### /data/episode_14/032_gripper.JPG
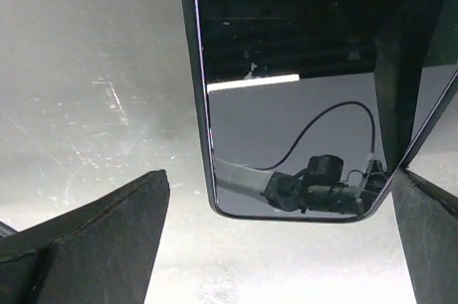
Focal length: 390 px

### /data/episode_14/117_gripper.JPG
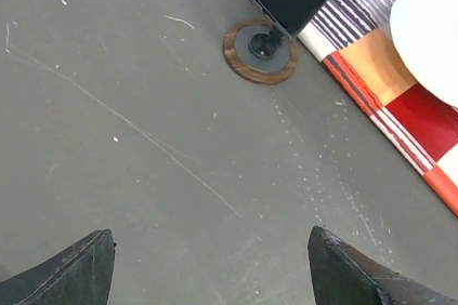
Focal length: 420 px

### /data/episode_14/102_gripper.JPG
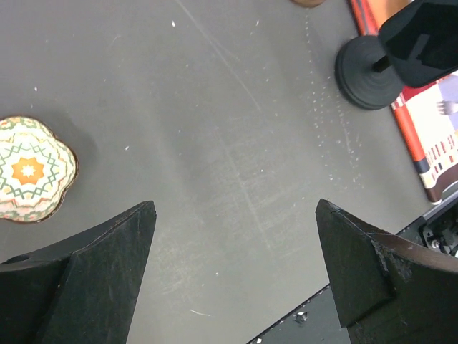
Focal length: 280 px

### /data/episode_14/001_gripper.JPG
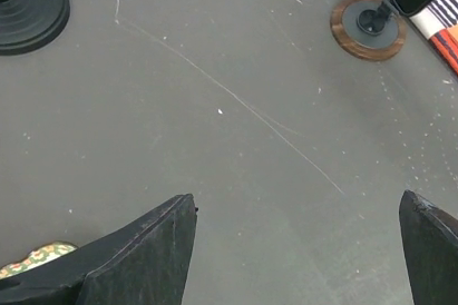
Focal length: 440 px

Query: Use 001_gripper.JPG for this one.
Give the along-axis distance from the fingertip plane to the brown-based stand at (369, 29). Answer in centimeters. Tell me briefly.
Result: 36.2 cm forward.
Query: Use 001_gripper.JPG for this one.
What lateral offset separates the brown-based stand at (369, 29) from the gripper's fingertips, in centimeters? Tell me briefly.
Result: Close to 8.6 cm to the right.
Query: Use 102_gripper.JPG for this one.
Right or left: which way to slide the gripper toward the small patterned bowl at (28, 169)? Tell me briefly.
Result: Confirmed: left.
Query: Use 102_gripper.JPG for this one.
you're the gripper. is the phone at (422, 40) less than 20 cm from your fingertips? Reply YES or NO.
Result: NO
